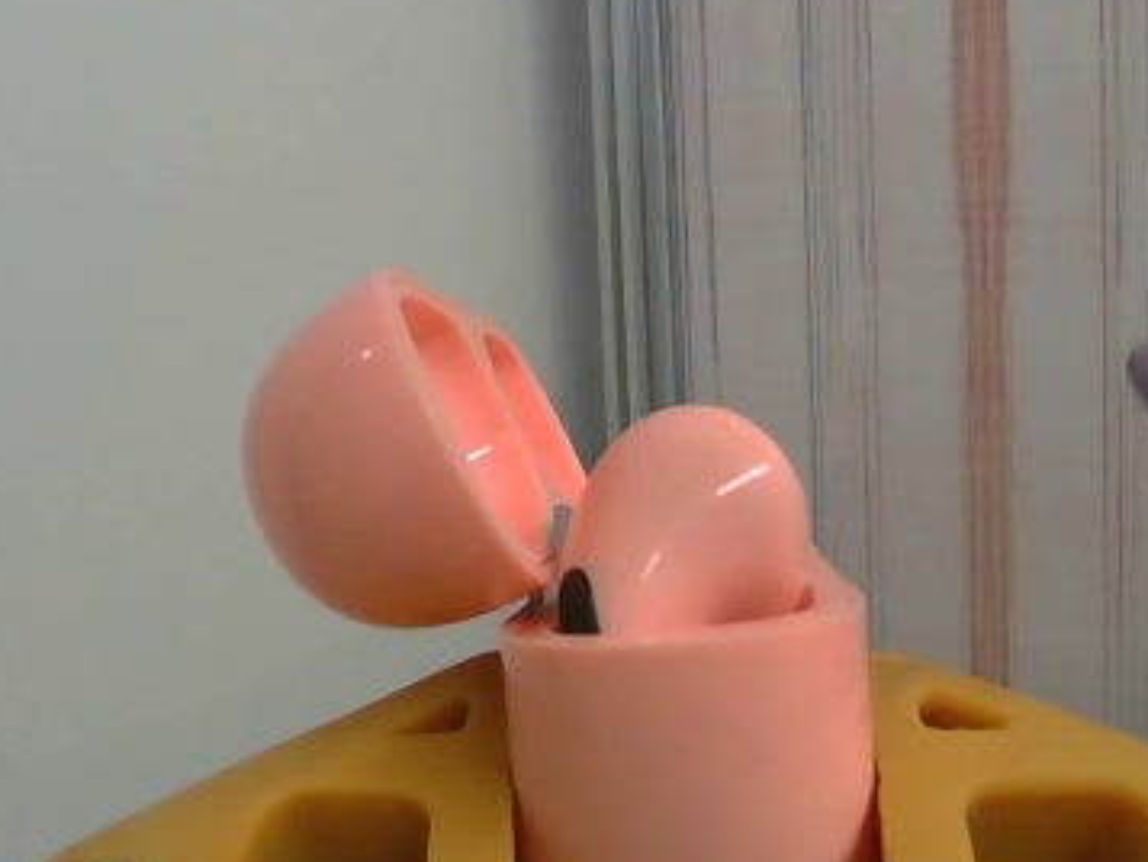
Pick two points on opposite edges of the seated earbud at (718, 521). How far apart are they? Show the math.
Physical size ≈ 1.4 cm
Edges: (574, 521), (808, 521)
Size in pixels = 808 - 574 = 234 px
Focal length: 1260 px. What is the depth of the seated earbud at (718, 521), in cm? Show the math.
Depth = focal length × physical size / size in pixels = 1260 × 1.4 / 234 = 7.5 cm
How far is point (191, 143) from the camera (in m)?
0.669
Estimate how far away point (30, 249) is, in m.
0.595
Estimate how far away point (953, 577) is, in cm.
81.5
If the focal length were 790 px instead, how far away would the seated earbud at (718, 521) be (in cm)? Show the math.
Depth = focal length × physical size / size in pixels = 790 × 1.4 / 234 = 4.7 cm
